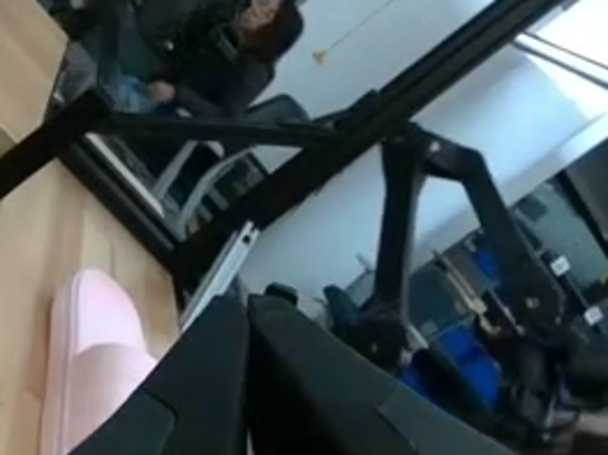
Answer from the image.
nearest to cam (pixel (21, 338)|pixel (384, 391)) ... pixel (384, 391)
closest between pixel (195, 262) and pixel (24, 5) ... pixel (24, 5)
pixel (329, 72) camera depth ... 181 inches
